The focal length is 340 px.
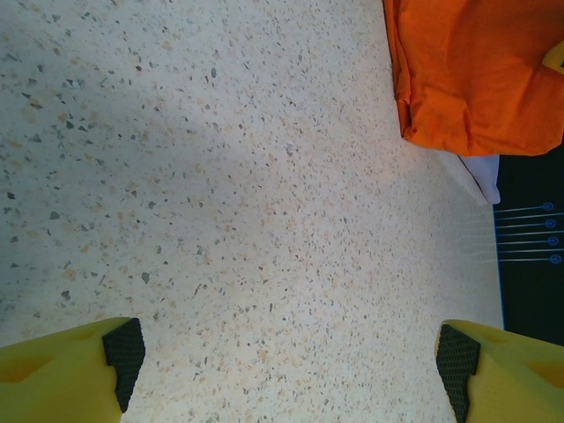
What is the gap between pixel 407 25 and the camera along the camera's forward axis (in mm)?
367

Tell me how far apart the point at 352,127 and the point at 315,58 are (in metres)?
0.062

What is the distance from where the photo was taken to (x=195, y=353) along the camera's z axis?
0.144 meters

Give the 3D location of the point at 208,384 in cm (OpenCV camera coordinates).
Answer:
(-3.2, 7.5, 14.7)

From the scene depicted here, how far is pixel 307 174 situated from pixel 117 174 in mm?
123

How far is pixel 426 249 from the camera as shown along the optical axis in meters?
0.373

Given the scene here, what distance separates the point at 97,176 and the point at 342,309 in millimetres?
173

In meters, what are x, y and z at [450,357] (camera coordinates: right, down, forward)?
(0.043, 0.037, 0.086)

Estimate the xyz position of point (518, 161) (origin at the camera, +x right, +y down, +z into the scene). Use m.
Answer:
(0.532, -0.111, 0.763)

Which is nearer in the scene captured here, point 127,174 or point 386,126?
point 127,174

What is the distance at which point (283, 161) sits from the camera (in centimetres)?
20.5

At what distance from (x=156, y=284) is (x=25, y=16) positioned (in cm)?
10.2

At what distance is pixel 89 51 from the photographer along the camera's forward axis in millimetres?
127

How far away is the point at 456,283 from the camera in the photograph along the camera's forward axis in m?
0.444

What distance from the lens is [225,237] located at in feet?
0.540

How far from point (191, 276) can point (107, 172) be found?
0.054 m

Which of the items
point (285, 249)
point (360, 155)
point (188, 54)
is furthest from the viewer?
point (360, 155)

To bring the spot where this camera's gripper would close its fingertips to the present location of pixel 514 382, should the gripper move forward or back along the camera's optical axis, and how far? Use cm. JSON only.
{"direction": "back", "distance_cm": 3.0}

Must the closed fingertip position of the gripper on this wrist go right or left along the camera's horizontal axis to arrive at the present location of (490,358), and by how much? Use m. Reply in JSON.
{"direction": "right", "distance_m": 0.041}

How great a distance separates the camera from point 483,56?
0.380 m

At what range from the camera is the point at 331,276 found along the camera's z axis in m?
0.228

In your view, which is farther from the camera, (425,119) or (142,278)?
(425,119)

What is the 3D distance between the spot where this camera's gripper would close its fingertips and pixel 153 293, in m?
0.066

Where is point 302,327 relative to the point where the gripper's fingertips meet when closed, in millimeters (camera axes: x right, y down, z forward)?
(11, 33, 106)

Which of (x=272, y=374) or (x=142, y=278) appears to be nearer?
(x=142, y=278)

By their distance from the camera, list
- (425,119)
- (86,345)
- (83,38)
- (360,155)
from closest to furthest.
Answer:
(86,345) < (83,38) < (360,155) < (425,119)
